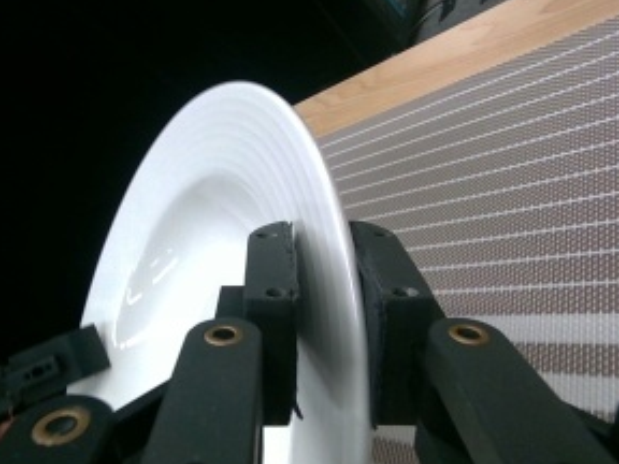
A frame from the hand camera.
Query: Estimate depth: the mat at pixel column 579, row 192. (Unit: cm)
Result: 20.1
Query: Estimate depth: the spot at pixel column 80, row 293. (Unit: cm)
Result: 116.2
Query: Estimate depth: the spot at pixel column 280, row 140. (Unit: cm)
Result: 12.3
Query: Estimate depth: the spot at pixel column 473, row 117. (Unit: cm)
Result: 26.4
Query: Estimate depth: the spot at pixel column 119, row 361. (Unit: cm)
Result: 20.9
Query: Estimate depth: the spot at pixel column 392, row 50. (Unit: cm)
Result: 131.8
